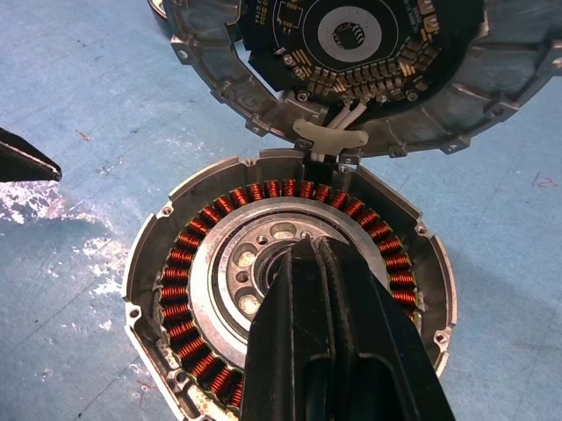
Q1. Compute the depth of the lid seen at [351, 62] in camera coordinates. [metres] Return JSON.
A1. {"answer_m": 0.096}

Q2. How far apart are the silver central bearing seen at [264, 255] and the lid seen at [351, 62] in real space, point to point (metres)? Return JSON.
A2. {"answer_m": 0.066}

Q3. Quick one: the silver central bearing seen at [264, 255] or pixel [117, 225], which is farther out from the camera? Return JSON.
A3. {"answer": "pixel [117, 225]"}

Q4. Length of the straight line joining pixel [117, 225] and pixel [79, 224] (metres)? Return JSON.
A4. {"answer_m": 0.017}

